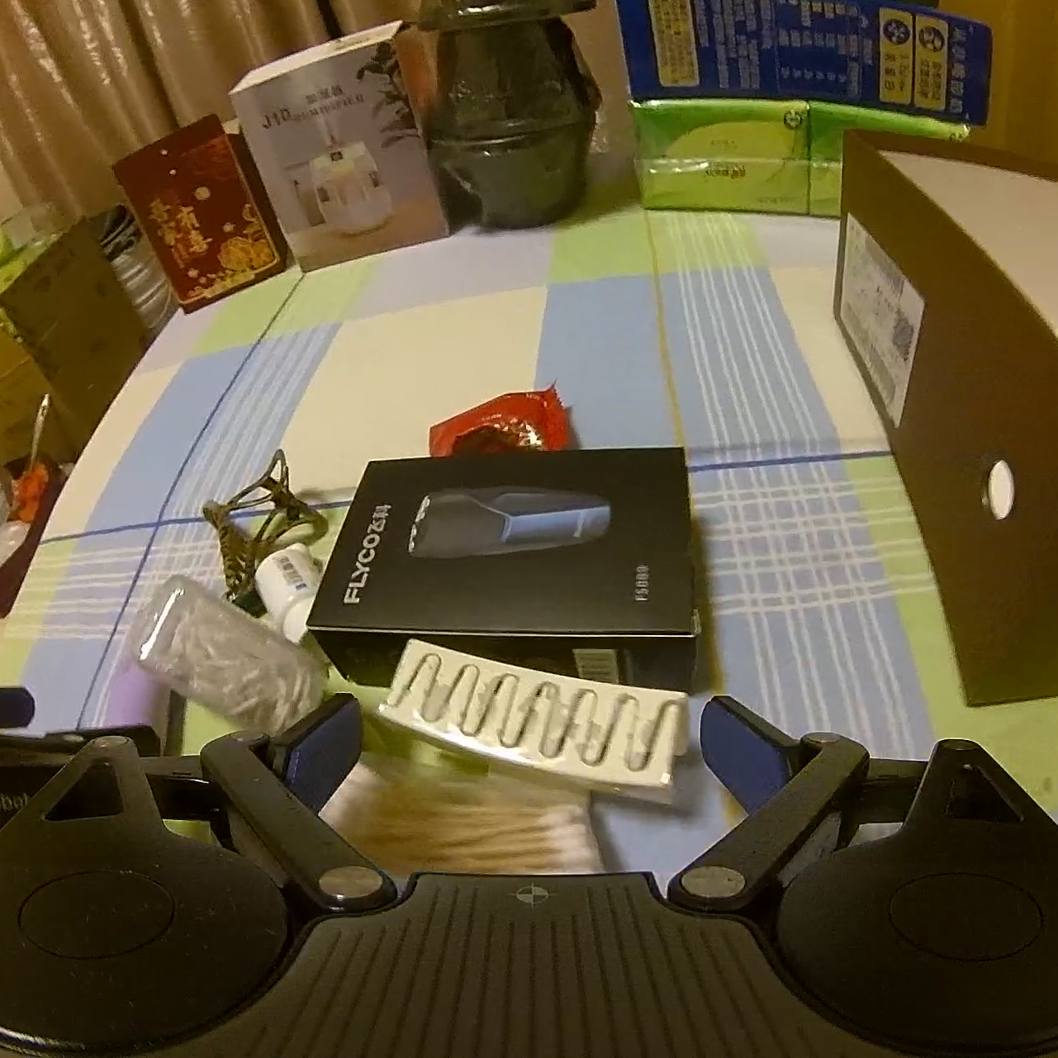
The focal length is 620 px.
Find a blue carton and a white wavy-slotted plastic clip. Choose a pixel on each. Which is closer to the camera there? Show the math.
Blue carton: at (810, 64), depth ≈ 29.3 cm
White wavy-slotted plastic clip: at (599, 735), depth ≈ 14.0 cm
Comparison: 14.0 < 29.3
Closer to the camera: white wavy-slotted plastic clip
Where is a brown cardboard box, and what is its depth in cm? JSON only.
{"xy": [1017, 306], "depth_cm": 12.3}
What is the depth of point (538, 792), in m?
0.155
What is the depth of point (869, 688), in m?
0.188
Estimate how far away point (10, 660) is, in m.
0.273
